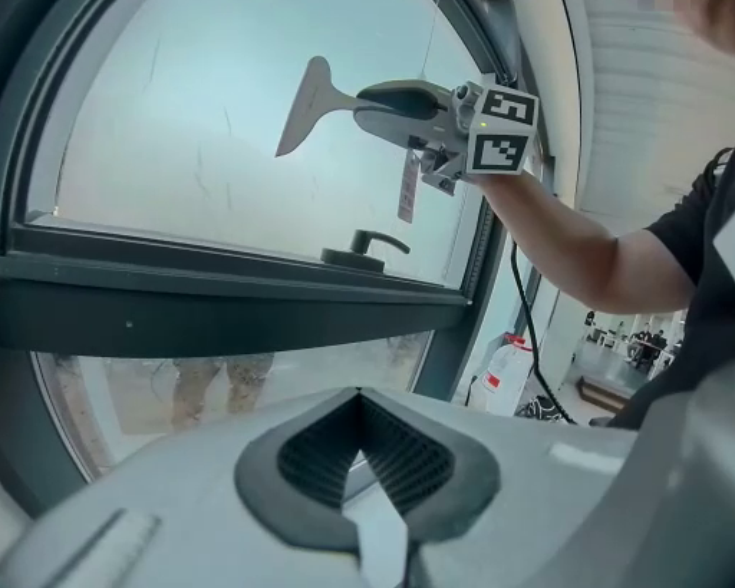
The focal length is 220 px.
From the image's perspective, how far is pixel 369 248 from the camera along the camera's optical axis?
34.5 cm

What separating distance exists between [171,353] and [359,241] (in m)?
0.275

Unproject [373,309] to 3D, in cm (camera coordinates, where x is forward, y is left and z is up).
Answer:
(33.0, -1.0, -2.3)

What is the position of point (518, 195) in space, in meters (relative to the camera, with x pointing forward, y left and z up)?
(0.246, -0.208, 0.130)

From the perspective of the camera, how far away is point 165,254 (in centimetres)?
14.4

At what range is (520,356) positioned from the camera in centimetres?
117.5

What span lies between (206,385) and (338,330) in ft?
0.683

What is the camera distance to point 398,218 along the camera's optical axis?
0.400m

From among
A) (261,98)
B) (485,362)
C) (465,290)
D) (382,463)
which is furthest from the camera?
(485,362)

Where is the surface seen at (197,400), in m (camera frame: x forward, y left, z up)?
(0.249, 0.244, -0.161)

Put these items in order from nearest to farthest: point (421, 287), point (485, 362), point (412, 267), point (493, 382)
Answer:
point (421, 287) < point (412, 267) < point (493, 382) < point (485, 362)

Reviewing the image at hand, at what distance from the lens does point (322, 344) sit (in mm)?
284

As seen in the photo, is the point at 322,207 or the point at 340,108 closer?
the point at 340,108

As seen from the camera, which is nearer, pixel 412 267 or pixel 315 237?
pixel 315 237

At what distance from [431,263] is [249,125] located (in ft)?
1.555

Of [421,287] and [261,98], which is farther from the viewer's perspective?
[421,287]

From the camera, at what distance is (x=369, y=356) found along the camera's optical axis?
510 millimetres

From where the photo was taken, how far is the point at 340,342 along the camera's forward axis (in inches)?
12.10

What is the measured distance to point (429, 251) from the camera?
518 mm

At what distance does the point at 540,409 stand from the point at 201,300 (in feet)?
8.089

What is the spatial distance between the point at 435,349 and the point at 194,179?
71.6 centimetres

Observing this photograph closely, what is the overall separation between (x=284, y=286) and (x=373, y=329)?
0.581ft

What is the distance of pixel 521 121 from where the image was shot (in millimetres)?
145
